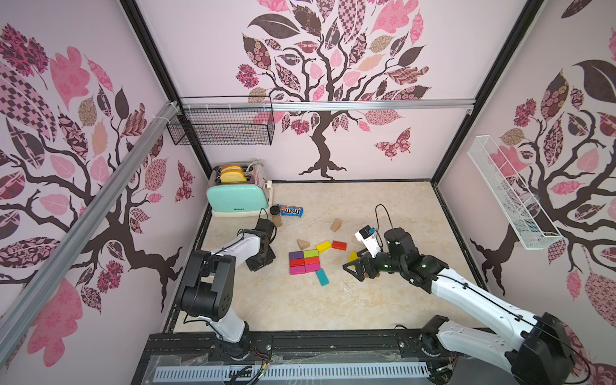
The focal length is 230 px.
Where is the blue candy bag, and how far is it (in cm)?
(287, 210), 110.0 cm
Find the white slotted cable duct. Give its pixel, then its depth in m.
(418, 368), 0.717 m
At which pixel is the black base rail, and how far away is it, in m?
(428, 346), 0.669 m
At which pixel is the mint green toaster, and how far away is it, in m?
(237, 188), 0.970 m
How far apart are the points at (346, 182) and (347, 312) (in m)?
0.664
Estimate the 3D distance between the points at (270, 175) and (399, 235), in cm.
82.7
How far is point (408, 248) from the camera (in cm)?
61.1
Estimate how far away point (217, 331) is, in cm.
56.8
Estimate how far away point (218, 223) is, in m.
1.070
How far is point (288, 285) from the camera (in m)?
0.890
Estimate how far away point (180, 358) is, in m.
0.735
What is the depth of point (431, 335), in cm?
65.2
